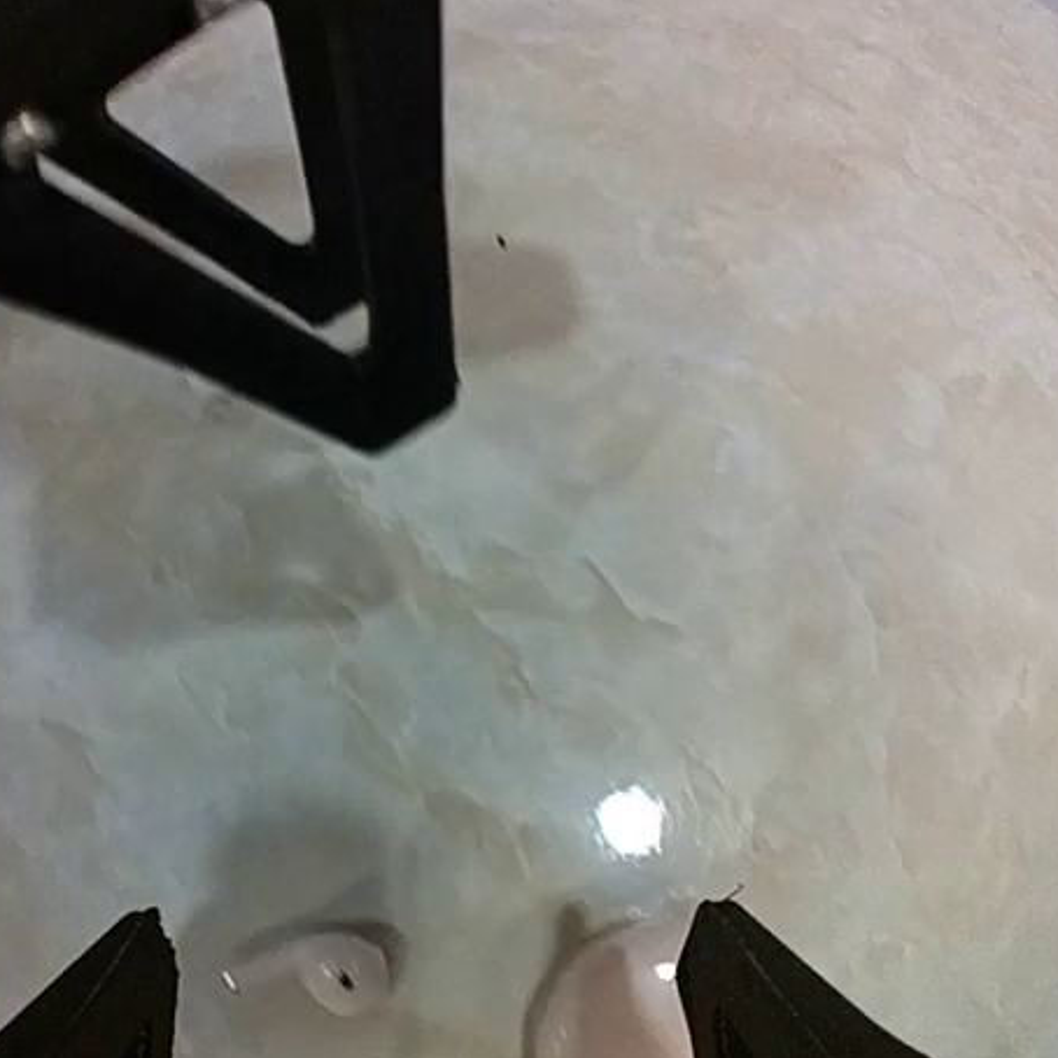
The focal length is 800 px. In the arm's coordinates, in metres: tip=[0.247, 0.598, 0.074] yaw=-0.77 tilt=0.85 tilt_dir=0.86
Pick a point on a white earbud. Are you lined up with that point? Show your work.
White earbud: pixel (341, 968)
Where the gripper would land, going straight down: (450, 926)
Gap right in the image ≈ -0.023 m
Gap up in the image ≈ -0.010 m
Image right, in the arm's axes = (cos(yaw), sin(yaw)) = (cos(-0.77), sin(-0.77)) = (0.718, -0.696)
Image up, in the arm's axes = (-sin(yaw), cos(yaw)) = (0.696, 0.718)
Move = gap right × image right + gap up × image up = -0.023 × (0.718, -0.696) + (-0.010) × (0.696, 0.718) = (-0.023, 0.009) m
Target = tip + move = (0.247, 0.598) + (-0.023, 0.009) = (0.224, 0.607) m
Distance to move = √((-0.023)² + 0.009²) = 0.025 m
Lined up (within 0.02 m)? 0.025 ≥ 0.02, so no
